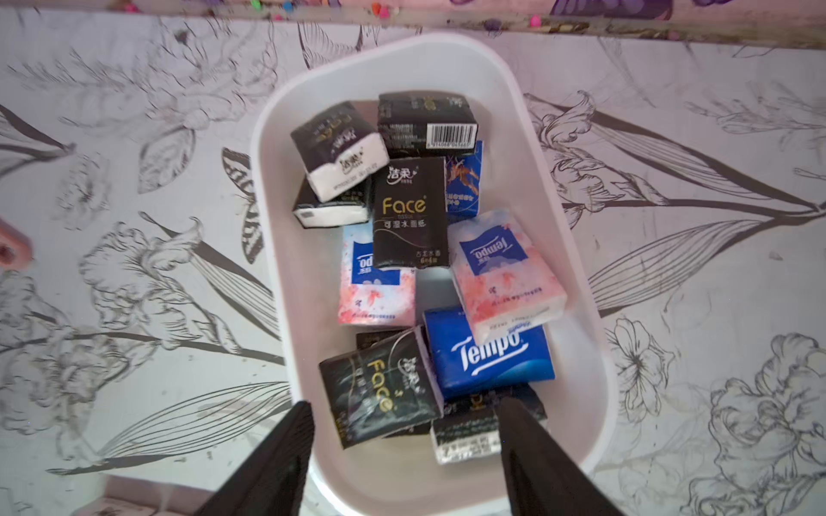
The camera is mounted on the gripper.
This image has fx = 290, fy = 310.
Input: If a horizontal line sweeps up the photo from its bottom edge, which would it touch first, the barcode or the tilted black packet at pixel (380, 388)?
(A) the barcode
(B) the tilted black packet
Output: B
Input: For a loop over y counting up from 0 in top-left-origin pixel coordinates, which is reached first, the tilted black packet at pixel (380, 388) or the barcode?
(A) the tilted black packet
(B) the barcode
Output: B
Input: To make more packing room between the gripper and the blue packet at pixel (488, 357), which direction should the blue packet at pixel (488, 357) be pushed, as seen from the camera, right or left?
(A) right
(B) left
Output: A
